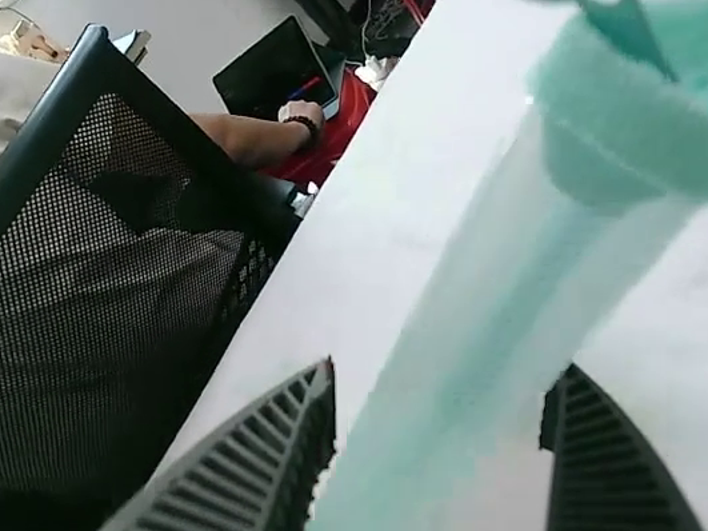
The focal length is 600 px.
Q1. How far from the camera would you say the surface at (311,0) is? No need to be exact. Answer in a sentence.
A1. In this image, the depth of the surface at (311,0) is roughly 2.05 m.

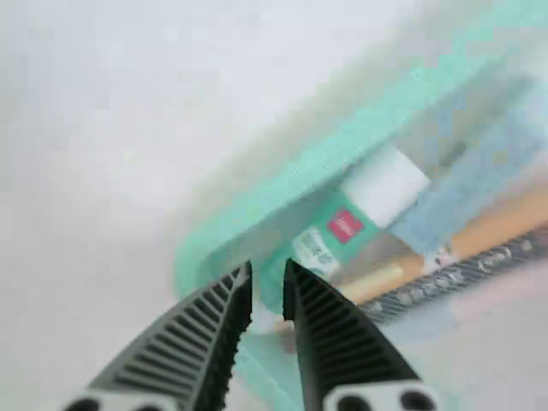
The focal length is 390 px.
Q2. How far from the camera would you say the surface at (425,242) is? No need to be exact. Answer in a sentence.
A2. In this image, the depth of the surface at (425,242) is roughly 0.14 m.

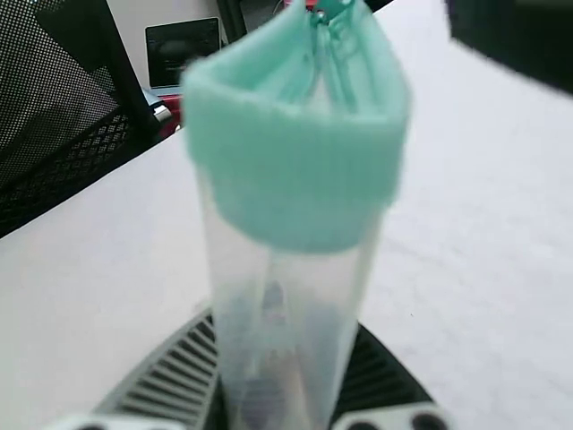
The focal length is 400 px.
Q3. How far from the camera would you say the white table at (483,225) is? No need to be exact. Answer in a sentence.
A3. In this image, the depth of the white table at (483,225) is roughly 0.28 m.

